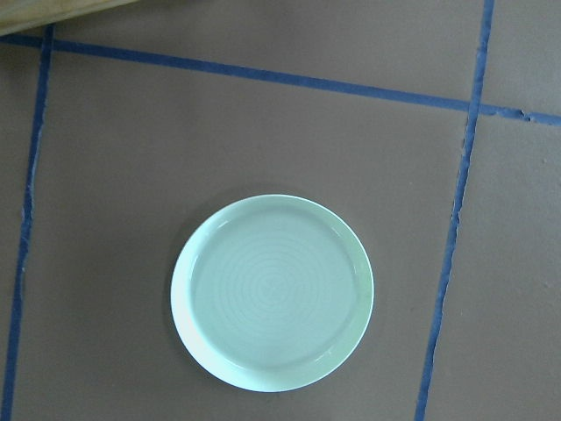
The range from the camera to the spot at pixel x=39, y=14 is 341 millimeters.
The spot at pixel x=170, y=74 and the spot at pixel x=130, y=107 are 48 millimeters apart.
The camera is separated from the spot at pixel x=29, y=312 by 383 millimeters.
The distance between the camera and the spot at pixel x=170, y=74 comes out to 377 millimeters.
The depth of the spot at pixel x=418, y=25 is 389 millimeters.
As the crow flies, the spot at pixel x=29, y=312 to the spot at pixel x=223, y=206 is 208 millimeters.
